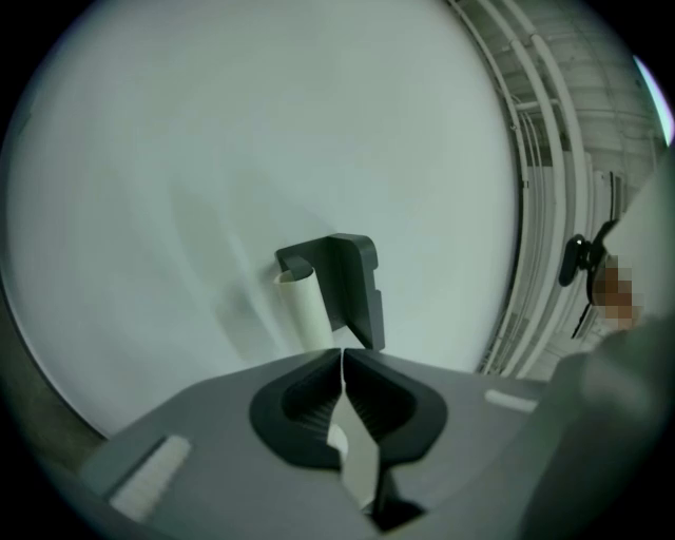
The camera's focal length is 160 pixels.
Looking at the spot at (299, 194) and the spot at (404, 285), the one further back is the spot at (404, 285).
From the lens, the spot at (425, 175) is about 26.8 cm away.
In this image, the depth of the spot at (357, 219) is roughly 23.5 cm.
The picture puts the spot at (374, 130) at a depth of 21.3 cm.
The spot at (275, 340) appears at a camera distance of 22.6 cm.
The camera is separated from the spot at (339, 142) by 20.0 cm.
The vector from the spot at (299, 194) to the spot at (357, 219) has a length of 9.2 cm.
